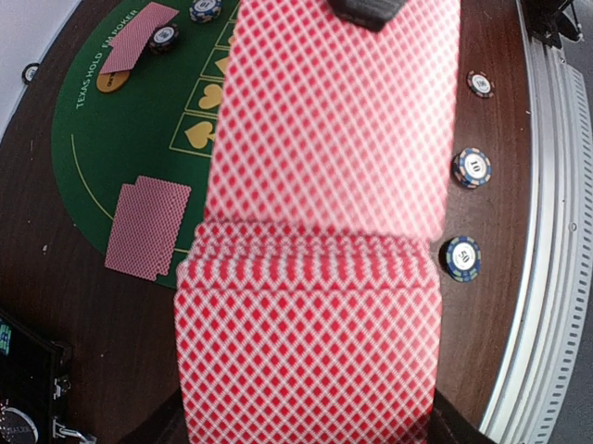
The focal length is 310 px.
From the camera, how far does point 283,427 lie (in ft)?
0.210

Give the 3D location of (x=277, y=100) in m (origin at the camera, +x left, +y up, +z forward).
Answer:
(0.007, 0.032, 0.072)

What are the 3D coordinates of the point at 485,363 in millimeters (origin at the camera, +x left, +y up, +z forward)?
(-189, -138, 268)

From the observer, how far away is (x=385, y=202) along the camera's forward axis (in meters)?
0.076

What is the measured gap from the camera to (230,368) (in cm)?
6.6

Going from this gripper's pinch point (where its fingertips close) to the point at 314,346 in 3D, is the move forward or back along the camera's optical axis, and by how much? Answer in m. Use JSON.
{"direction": "back", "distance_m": 0.027}

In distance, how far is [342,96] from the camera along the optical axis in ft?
0.235

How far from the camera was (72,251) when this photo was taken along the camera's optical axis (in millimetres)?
274

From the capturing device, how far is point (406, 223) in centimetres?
7.7

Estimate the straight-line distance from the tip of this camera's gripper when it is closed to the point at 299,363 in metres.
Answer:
0.036

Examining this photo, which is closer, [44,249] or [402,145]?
[402,145]

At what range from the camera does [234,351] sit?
0.066 meters

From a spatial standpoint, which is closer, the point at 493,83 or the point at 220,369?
the point at 220,369

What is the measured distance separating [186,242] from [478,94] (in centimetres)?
36.1

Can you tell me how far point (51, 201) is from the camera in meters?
0.281

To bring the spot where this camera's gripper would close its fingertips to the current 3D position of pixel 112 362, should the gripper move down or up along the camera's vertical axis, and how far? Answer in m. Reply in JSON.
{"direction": "down", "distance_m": 0.082}

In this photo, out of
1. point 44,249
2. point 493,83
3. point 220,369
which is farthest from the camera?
point 493,83

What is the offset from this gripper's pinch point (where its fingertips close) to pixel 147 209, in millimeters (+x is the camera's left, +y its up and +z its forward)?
(155, 75, 186)

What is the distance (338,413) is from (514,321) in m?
0.306

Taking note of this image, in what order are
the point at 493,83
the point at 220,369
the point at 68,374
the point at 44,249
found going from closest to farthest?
1. the point at 220,369
2. the point at 68,374
3. the point at 44,249
4. the point at 493,83

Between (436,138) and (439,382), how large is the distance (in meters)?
0.279

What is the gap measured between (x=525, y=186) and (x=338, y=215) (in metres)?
0.332

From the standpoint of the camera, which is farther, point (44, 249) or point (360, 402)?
point (44, 249)

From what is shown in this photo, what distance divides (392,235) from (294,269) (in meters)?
0.028

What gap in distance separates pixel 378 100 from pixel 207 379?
80 millimetres

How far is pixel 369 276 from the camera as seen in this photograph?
67 mm

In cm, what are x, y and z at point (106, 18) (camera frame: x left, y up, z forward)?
(29.0, 31.2, 31.7)
